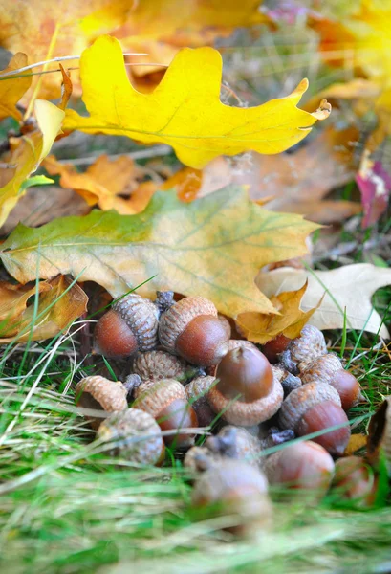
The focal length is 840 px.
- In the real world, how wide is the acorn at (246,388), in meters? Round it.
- around 0.02 meters
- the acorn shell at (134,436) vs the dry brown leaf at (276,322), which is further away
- the dry brown leaf
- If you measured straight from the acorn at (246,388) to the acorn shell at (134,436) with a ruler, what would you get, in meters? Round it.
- around 0.03 meters
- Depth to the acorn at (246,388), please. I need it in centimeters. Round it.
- around 22 centimeters
